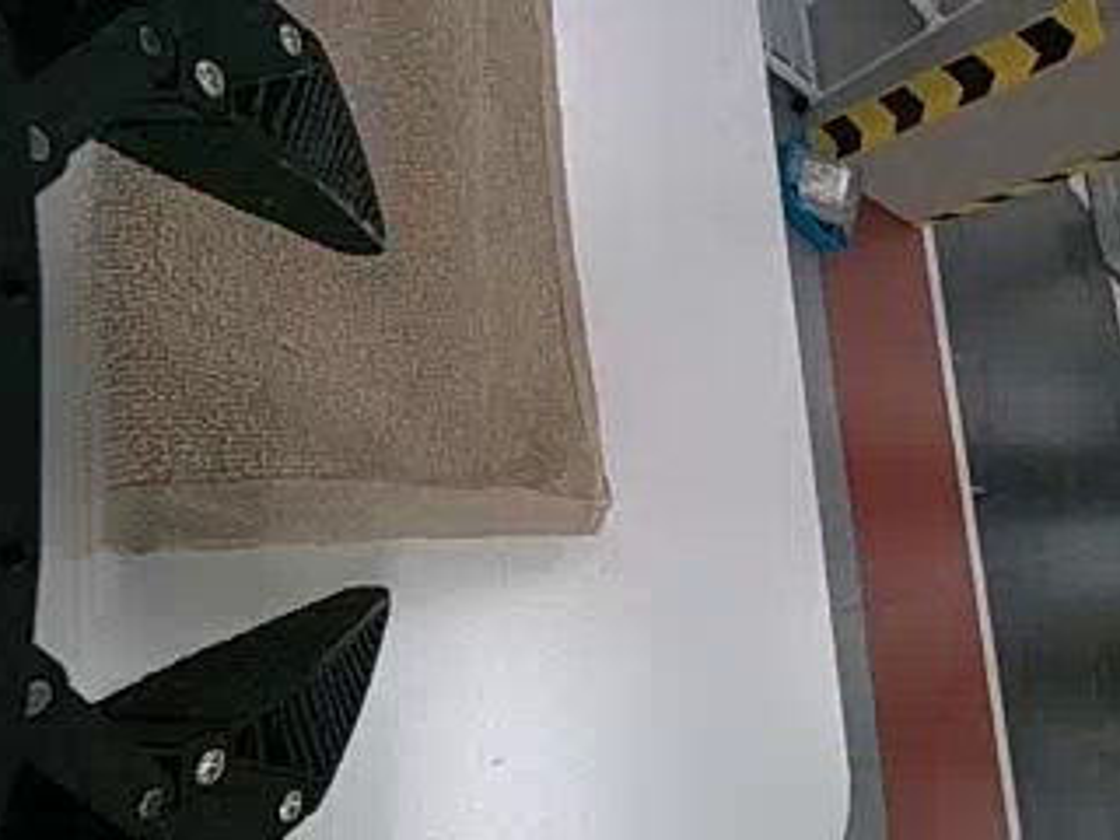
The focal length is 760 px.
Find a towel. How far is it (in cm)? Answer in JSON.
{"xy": [358, 351], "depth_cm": 23.0}
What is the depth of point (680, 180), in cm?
38.6
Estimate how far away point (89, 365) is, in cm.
18.3
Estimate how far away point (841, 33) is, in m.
2.20
